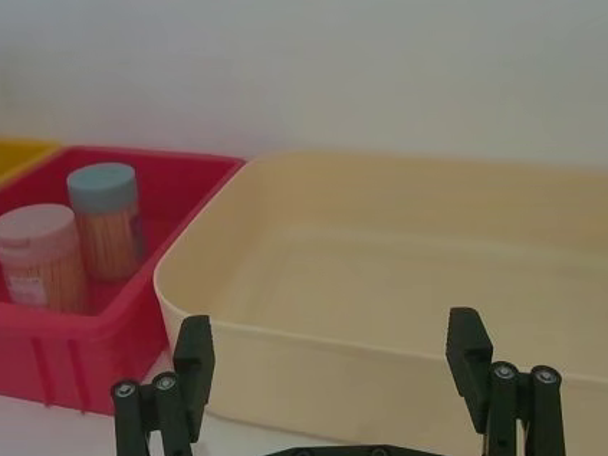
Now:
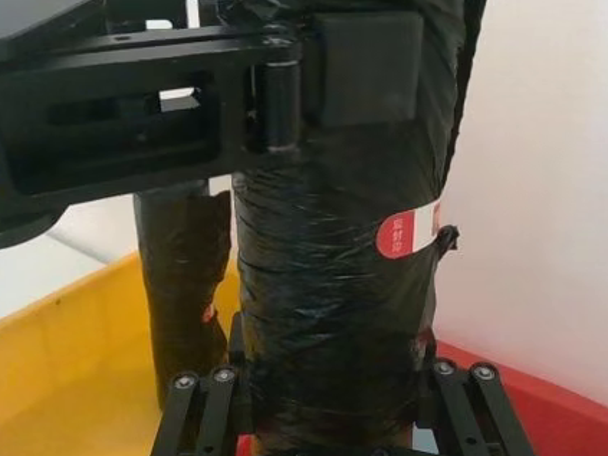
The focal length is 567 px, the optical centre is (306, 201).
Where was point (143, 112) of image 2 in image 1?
moved
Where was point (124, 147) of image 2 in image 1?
moved
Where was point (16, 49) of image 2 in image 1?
out of view
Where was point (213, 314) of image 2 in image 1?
out of view
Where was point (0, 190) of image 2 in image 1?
out of view
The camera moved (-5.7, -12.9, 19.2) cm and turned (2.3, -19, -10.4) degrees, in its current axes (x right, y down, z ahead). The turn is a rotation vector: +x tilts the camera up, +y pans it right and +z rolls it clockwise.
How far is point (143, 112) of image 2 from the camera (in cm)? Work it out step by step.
In image 1: it moved, so can't triangulate
Depth by eye ≈ 8.5 cm
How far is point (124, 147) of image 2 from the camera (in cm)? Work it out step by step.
In image 1: it moved, so can't triangulate
Depth by eye ≈ 8.4 cm
